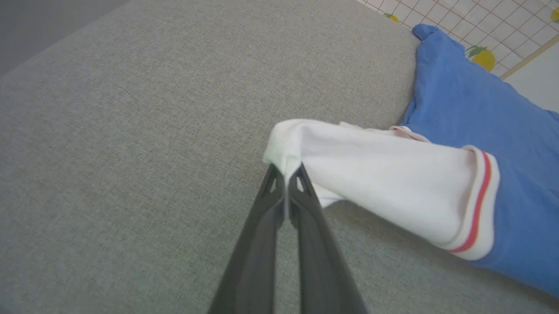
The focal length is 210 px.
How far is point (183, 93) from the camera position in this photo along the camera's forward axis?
0.171 metres

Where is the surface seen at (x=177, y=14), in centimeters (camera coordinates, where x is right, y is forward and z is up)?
(-10.8, 21.9, 14.1)

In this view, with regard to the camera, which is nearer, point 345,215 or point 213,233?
point 213,233

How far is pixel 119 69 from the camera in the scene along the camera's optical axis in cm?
17.4

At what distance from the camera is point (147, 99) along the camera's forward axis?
6.44 inches

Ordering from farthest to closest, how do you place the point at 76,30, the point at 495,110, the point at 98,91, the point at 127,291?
1. the point at 495,110
2. the point at 76,30
3. the point at 98,91
4. the point at 127,291

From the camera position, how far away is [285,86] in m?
0.195

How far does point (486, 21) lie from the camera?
61.9 cm

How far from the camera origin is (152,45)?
0.192m

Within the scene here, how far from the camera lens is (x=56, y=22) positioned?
0.608ft

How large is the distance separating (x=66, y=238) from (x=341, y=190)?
6.44 inches

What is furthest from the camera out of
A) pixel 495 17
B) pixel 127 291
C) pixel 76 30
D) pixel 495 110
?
pixel 495 17

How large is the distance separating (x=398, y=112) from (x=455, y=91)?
0.354 ft

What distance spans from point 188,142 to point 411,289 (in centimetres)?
18.7

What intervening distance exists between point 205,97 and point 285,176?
0.394 feet

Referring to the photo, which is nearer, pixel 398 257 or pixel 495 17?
pixel 398 257

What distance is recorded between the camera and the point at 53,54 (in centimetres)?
17.4

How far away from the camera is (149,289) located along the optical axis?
0.117m

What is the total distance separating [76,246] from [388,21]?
422 mm

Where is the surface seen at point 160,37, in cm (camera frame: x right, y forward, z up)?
(-11.4, 19.8, 10.5)

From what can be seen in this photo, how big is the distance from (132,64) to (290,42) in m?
0.151

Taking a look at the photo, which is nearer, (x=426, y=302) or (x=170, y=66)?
(x=426, y=302)

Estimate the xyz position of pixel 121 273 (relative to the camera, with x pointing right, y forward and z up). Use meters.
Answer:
(-0.091, 0.117, -0.072)
